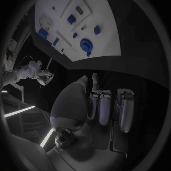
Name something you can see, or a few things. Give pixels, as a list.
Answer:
- board (107, 21)

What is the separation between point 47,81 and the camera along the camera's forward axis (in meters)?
0.33

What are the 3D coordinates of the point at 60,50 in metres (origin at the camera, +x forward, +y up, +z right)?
(0.273, 0.201, -0.179)

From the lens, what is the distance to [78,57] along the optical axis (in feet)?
1.05

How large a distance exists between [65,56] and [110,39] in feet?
1.24

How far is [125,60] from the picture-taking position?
164 mm

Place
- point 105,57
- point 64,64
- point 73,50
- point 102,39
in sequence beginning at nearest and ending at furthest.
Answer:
point 102,39 → point 105,57 → point 73,50 → point 64,64

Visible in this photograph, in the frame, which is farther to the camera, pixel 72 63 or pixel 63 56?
pixel 72 63

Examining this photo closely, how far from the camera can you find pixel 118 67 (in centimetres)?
22.4

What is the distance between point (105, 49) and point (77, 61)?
262 mm

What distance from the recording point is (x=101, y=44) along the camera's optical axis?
0.532 ft

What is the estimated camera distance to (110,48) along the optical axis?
0.16 m

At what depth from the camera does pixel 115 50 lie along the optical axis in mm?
152

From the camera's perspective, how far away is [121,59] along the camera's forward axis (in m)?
0.17

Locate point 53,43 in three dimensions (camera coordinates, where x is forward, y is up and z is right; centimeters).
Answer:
(17.7, 18.0, -17.1)

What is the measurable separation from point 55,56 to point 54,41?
0.27 m

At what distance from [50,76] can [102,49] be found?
0.40 meters

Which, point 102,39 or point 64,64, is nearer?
point 102,39
